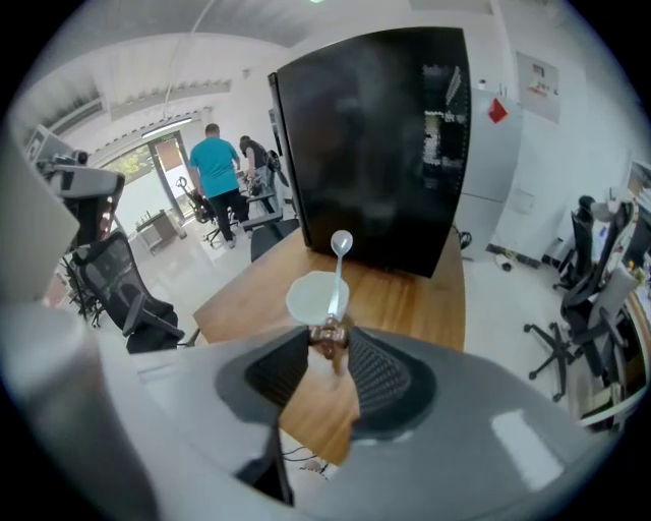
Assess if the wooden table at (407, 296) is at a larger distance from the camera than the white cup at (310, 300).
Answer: Yes
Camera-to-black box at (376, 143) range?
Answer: 21.5 cm
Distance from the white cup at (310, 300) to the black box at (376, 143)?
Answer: 29.0 cm
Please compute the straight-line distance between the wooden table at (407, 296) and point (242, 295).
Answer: 41.5 cm
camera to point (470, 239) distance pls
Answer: 45.9 cm
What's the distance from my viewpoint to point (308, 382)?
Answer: 21.1 cm
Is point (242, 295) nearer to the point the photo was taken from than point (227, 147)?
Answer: Yes
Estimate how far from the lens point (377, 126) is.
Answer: 19.6 cm
